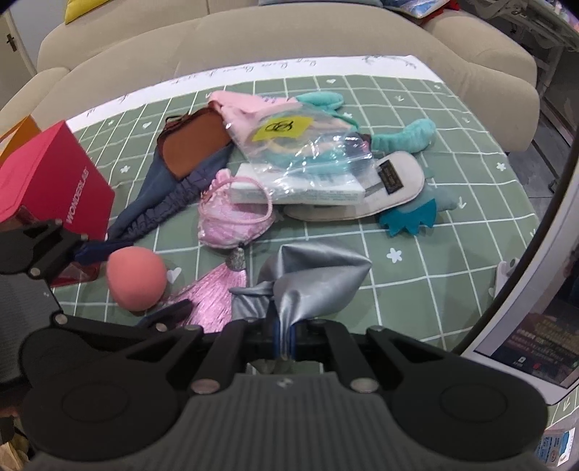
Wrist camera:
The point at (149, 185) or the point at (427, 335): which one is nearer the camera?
The point at (427, 335).
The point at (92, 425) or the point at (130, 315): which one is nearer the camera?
The point at (92, 425).
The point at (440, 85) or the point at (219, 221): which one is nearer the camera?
The point at (219, 221).
